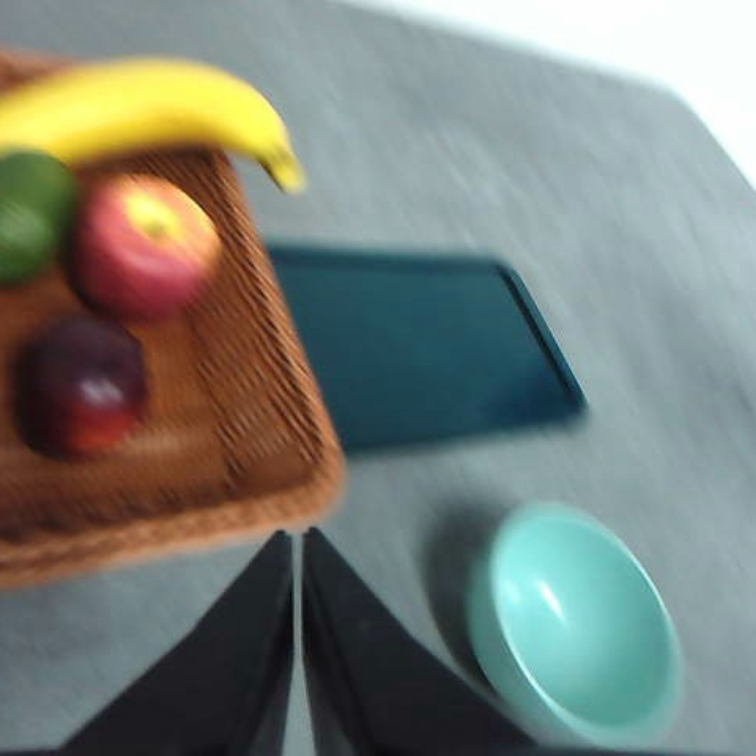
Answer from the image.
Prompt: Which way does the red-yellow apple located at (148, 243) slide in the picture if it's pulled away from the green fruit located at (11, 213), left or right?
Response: right

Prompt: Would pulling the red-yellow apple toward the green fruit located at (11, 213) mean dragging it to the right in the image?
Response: no

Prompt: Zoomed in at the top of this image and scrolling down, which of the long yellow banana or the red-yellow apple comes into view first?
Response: the long yellow banana

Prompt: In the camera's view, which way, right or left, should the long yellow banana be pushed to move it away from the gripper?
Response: left

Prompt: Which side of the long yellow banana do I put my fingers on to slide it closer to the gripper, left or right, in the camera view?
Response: left

